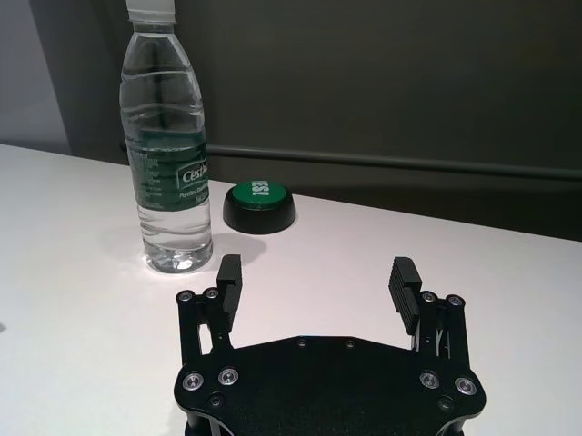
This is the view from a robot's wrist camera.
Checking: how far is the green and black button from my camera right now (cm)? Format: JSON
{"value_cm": 39.8}

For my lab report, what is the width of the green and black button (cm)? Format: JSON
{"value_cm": 8.1}

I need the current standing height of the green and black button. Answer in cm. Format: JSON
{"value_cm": 3.6}

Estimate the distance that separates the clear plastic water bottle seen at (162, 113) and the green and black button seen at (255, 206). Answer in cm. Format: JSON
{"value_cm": 16.4}

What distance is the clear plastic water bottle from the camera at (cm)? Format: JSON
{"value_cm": 25.6}

